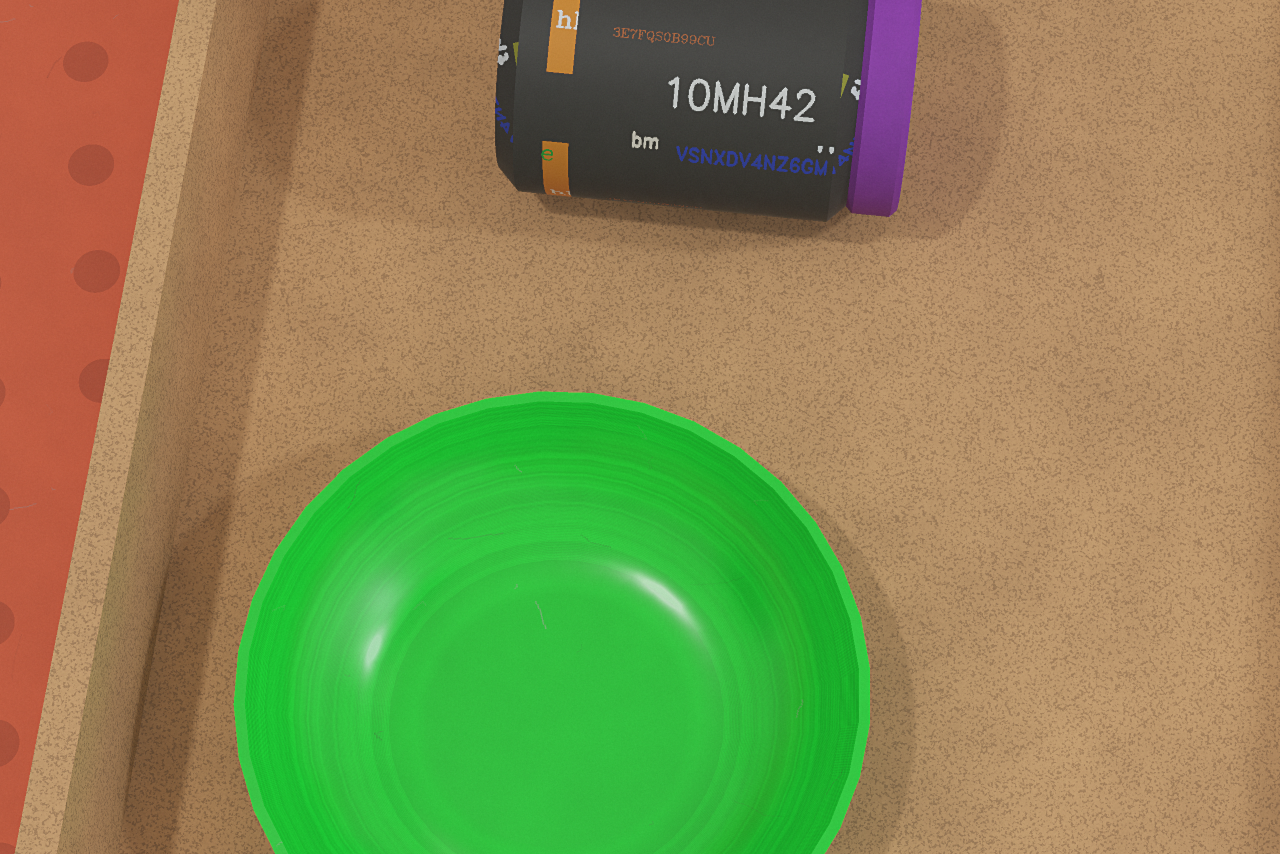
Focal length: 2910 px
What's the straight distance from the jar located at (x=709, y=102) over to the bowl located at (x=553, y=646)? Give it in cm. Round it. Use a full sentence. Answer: Going straight from the jar located at (x=709, y=102) to the bowl located at (x=553, y=646) covers 16 centimeters.
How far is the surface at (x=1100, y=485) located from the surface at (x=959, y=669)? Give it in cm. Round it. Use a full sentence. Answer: The surface at (x=1100, y=485) and the surface at (x=959, y=669) are 7 centimeters apart.
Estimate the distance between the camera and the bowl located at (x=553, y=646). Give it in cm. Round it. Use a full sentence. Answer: The bowl located at (x=553, y=646) is at a depth of 83 centimeters.
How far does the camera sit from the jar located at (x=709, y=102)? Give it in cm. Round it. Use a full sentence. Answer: The jar located at (x=709, y=102) has a depth from the camera of 81 centimeters.
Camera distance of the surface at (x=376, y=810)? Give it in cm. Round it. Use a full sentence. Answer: The z-distance from the camera to the surface at (x=376, y=810) is 81 centimeters.
